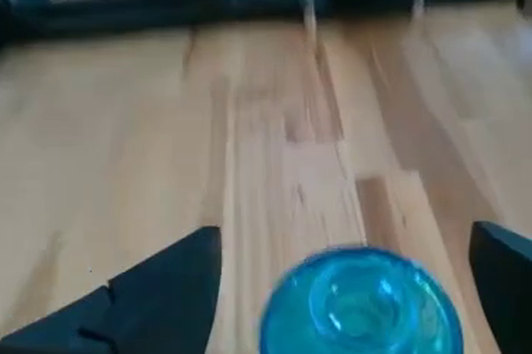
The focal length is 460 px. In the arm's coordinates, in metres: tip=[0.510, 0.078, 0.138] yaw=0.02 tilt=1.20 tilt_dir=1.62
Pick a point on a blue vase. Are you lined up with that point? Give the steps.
Blue vase: pixel (361, 347)
Spot straight below the gripper: (350, 341)
Offset right in the picture ≈ 0.004 m
Offset up in the picture ≈ 0.000 m
Picture right, in the arm's axes = (cos(yaw), sin(yaw)) = (cos(0.02), sin(0.02)) = (1.000, 0.020)
Picture up, in the arm's axes = (-sin(yaw), cos(yaw)) = (-0.020, 1.000)
Move = offset right · picture right + offset up · picture up = 0.004 · (1.000, 0.020) + 0.000 · (-0.020, 1.000) = (0.004, 0.000) m
Target = tip + move = (0.510, 0.078) + (0.004, 0.000) = (0.514, 0.078) m
Length of the move = √(0.004² + 0.000²) = 0.004 m
Lined up (within 0.02 m)? 0.004 < 0.02, so yes
